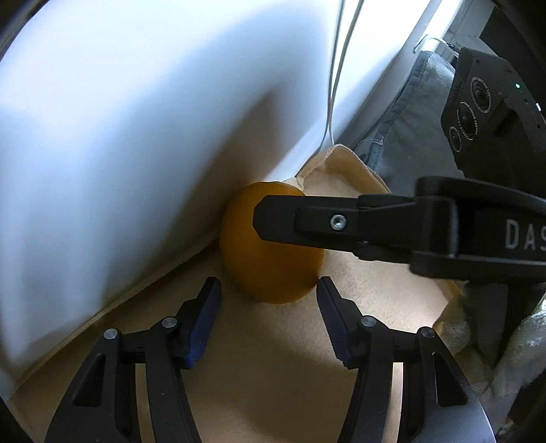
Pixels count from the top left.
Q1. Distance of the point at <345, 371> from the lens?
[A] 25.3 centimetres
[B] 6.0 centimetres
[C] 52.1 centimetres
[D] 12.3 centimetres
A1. D

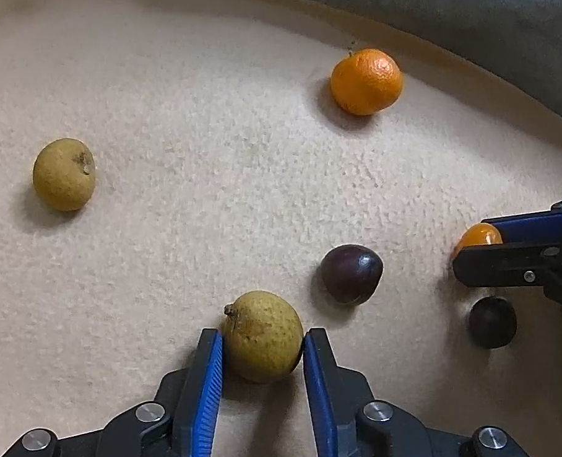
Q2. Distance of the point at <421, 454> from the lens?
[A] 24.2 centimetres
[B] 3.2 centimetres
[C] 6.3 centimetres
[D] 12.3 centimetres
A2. C

